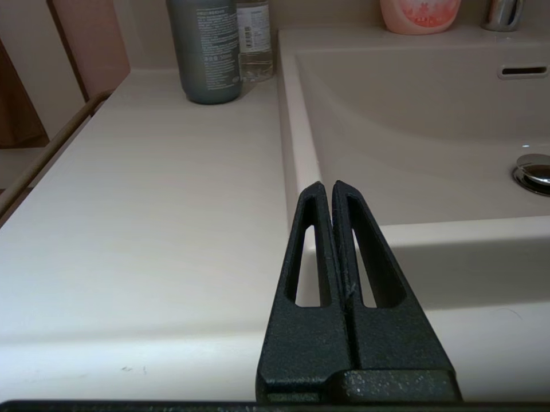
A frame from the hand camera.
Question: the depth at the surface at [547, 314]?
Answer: About 19.9 centimeters

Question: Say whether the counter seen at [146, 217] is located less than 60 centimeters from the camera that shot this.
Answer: Yes

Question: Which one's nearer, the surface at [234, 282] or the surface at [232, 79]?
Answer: The surface at [234, 282]

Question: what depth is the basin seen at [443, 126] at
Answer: About 48.0 centimeters

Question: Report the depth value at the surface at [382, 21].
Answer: About 52.6 centimeters

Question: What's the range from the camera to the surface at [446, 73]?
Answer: About 45.5 centimeters

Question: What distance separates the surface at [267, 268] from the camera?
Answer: About 25.4 centimeters

